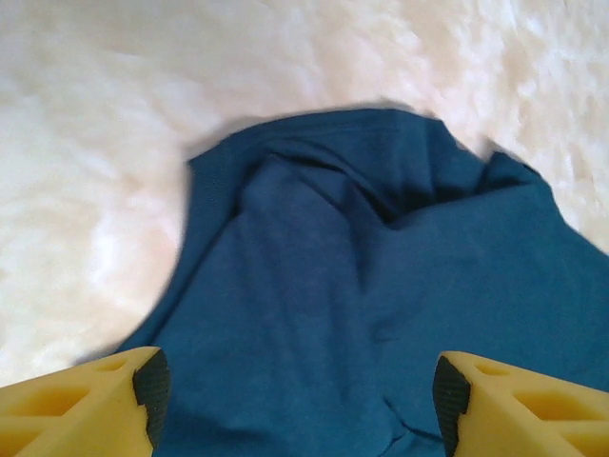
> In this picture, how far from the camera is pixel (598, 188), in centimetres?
37.6 centimetres.
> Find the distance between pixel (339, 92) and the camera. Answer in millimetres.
251 millimetres.
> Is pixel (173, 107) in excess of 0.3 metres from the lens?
No.
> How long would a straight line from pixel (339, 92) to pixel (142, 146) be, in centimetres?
13.1 centimetres.
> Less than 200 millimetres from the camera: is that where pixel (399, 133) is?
No.
